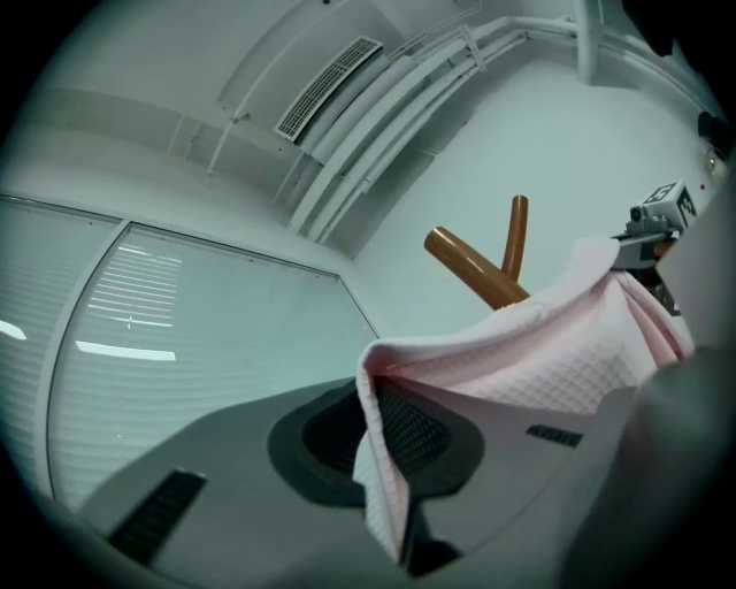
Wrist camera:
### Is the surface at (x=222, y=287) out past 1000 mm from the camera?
no

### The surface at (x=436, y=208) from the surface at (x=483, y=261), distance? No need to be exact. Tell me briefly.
roughly 1104 mm

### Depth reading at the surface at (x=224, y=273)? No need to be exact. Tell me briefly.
Looks like 500 mm.

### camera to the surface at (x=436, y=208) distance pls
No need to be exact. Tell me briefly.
Approximately 1049 mm.

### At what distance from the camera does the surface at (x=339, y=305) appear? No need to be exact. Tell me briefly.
It's roughly 869 mm from the lens.

